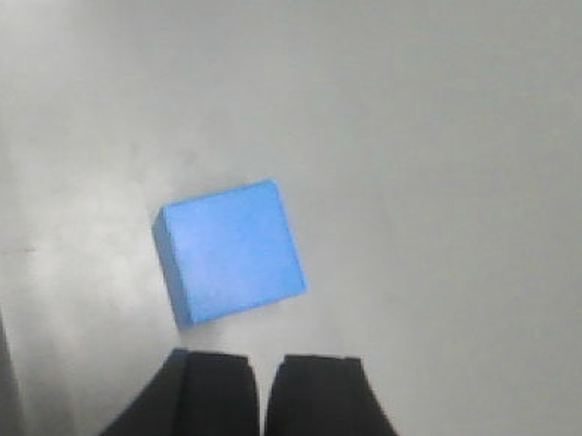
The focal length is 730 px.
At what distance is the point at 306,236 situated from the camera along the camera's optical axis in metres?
0.257

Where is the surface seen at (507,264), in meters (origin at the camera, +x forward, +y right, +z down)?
(0.280, 0.080, 0.017)

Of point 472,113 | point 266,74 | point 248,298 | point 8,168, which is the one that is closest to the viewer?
point 248,298

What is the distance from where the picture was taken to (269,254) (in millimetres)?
211

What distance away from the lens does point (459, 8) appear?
29.8cm

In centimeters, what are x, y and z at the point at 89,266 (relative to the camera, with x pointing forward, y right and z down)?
(23.2, -6.4, 1.5)

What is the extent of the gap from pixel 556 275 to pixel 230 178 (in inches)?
5.09

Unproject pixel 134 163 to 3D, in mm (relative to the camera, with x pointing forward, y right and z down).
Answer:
(243, -52, -18)

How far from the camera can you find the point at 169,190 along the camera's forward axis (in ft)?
0.805

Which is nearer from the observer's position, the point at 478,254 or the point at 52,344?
the point at 52,344

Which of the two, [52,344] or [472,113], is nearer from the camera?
[52,344]

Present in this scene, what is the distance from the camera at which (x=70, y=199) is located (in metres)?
0.235

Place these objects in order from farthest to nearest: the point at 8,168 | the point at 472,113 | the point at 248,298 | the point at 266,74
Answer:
the point at 472,113 → the point at 266,74 → the point at 8,168 → the point at 248,298

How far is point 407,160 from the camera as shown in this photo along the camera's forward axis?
0.276 meters

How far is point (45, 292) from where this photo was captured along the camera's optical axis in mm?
227

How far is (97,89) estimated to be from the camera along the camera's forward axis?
9.67 inches

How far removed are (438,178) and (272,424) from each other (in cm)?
19.7

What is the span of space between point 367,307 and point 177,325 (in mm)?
68

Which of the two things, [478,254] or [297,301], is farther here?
[478,254]

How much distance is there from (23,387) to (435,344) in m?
0.140

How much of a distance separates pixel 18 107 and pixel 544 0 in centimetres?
21.1

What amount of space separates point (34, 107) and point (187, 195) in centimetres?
5.7

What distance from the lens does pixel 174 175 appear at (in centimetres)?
24.7
